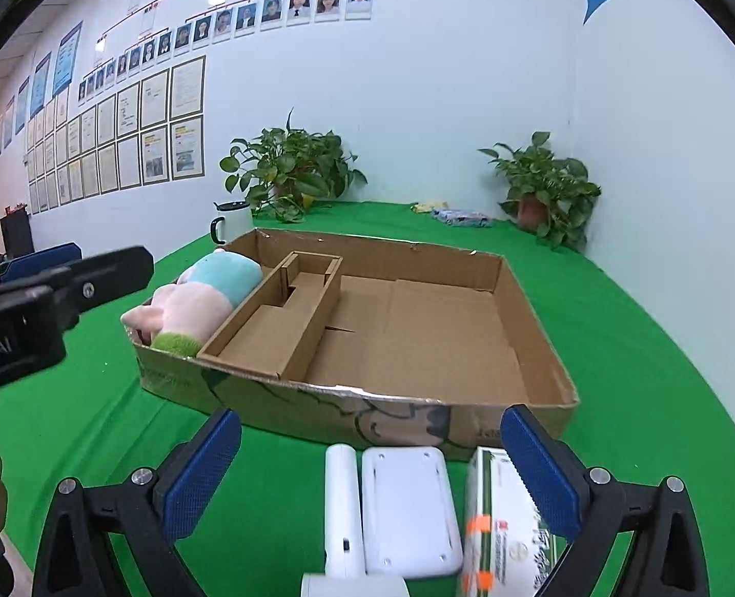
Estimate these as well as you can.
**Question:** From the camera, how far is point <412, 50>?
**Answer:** 38.7 in

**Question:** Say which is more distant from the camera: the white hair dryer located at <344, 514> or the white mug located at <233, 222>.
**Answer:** The white mug

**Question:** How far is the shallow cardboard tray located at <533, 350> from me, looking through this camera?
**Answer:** 12.6 in

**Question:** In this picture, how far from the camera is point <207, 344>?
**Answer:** 10.3 in

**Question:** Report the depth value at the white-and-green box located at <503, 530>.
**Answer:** 5.9 in

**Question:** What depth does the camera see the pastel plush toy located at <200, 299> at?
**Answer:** 11.5 in

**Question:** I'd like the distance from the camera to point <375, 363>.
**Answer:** 13.8 in

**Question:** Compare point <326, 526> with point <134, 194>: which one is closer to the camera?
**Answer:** Point <326, 526>

